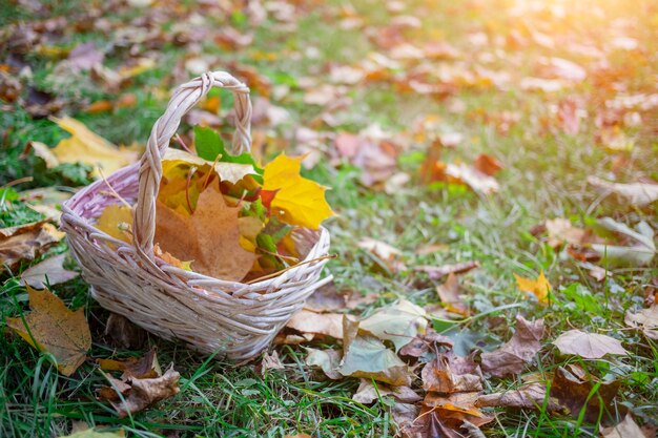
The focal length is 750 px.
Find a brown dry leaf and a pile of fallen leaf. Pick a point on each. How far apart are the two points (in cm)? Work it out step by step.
Brown dry leaf: pixel (205, 236), depth ≈ 82.5 cm
Pile of fallen leaf: pixel (227, 211), depth ≈ 82.1 cm
Offset in the image plane ≈ 3.7 cm
Depth offset = 82.5 − 82.1 = 0.4 cm
Straight-line distance = √(offset in the image plane² + depth offset²) = √(3.7² + 0.4²) = 3.7 cm
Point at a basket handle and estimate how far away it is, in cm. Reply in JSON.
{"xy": [164, 139], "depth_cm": 72.0}
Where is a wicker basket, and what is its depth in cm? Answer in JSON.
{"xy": [173, 286], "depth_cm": 73.1}
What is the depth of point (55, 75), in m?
1.410
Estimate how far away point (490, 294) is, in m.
0.979
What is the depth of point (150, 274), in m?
0.737
